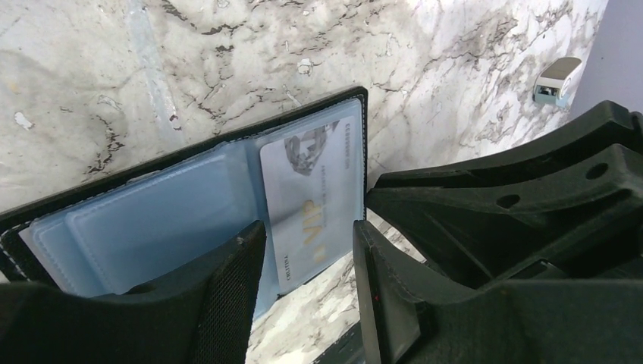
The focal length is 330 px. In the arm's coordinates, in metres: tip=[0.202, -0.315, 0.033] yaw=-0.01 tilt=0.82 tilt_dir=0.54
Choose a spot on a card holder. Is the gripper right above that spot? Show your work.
Card holder: at (277, 176)
Spot straight below the gripper: (289, 214)
Error right in the image ≈ -0.005 m
Error up in the image ≈ 0.022 m
Image right, in the arm's axes = (cos(yaw), sin(yaw)) = (cos(-0.01), sin(-0.01)) = (1.000, -0.010)
Image up, in the arm's axes = (-sin(yaw), cos(yaw)) = (0.010, 1.000)
Move = error right · image right + error up · image up = -0.005 · (1.000, -0.010) + 0.022 · (0.010, 1.000) = (-0.005, 0.022) m
New position = tip + move = (0.202, -0.315) + (-0.005, 0.022) = (0.197, -0.293) m
Length of the move = √((-0.005)² + 0.022²) = 0.023 m
Lined up (within 0.02 m)? 0.023 ≥ 0.02, so no
